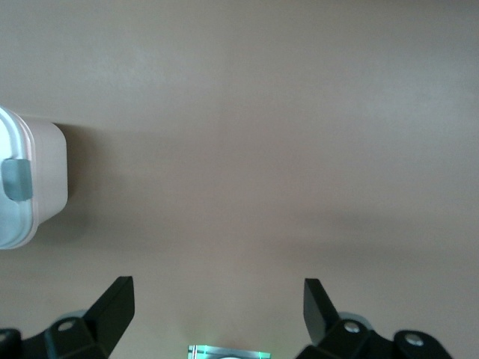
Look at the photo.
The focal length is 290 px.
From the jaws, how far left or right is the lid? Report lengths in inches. The lateral move that lines the hand up with the lid is 13.0 in to the left.
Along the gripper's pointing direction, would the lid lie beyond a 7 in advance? Yes.
